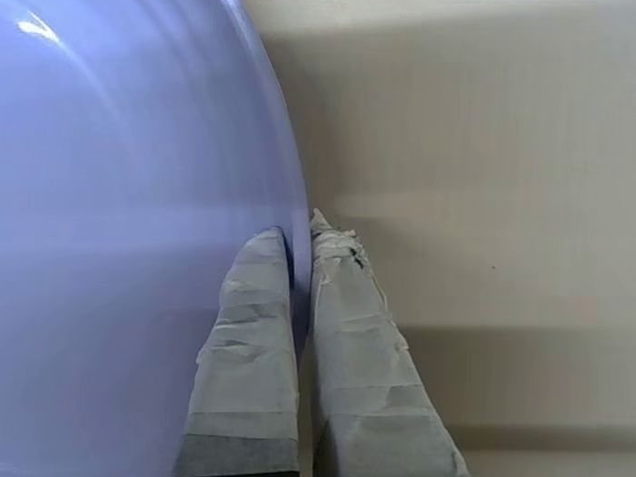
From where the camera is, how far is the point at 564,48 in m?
0.124

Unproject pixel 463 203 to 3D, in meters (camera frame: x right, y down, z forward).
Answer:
(0.031, -0.007, 0.136)

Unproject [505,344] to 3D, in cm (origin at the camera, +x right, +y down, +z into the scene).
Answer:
(4.5, 2.6, 14.8)

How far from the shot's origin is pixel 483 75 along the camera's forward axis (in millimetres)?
127

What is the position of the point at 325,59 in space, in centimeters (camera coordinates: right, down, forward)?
(0.1, -3.8, 12.9)

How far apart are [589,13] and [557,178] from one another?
0.032 metres

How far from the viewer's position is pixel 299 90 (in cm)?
13.4

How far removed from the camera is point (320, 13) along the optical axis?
12.6 centimetres

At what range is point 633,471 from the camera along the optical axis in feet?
0.516

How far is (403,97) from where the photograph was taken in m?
0.129

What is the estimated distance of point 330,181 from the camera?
0.454 feet

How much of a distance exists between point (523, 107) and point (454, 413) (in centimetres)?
7.8

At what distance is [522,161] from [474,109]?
0.051ft

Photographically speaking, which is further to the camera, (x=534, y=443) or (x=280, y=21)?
(x=534, y=443)

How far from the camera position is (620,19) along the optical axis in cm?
12.2

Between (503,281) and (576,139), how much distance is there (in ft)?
0.113

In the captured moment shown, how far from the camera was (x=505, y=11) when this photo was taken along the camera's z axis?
0.401ft

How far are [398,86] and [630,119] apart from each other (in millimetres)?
47

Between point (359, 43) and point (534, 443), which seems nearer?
point (359, 43)
